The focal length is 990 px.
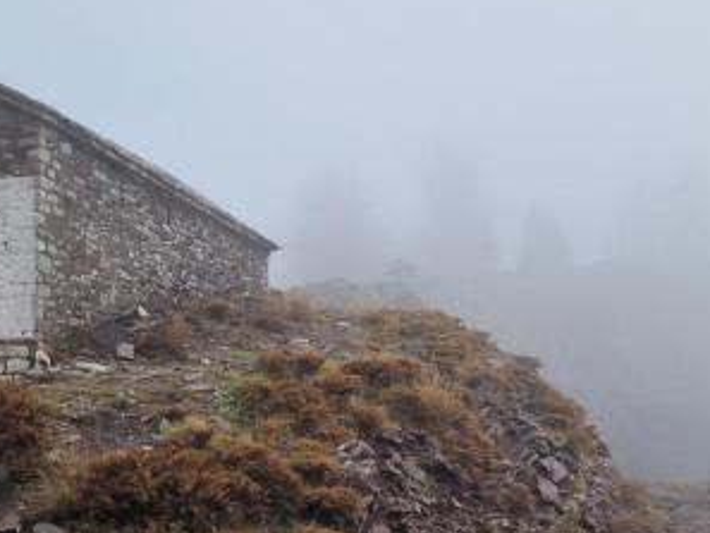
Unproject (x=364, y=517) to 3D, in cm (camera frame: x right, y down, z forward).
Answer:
(10, 277, 1082)

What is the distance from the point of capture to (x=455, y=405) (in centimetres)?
1490

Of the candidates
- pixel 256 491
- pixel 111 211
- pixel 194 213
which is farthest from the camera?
pixel 194 213

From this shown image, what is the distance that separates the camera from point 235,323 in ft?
65.6

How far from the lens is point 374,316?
22092mm

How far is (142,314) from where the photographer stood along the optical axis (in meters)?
18.0

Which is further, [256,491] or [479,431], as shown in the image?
[479,431]

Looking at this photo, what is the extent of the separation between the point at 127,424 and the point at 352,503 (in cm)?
322

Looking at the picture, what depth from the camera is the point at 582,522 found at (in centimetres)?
1514

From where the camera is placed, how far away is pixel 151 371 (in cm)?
1527

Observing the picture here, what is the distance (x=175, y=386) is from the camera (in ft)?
46.2

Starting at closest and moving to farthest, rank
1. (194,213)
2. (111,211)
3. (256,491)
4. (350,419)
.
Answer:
(256,491)
(350,419)
(111,211)
(194,213)

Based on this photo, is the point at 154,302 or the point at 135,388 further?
the point at 154,302

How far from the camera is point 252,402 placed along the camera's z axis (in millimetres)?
13235

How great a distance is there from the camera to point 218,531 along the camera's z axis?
9.36 meters

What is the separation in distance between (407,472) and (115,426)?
3765mm

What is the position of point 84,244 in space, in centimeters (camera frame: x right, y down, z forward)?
(-456, -35, 1665)

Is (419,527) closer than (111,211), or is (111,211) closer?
(419,527)

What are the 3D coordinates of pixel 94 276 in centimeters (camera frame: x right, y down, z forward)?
(-446, 18, 1688)

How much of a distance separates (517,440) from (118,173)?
8586 mm

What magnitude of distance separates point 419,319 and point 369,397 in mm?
7602

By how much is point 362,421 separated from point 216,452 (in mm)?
3065

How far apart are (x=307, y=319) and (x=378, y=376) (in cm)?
706
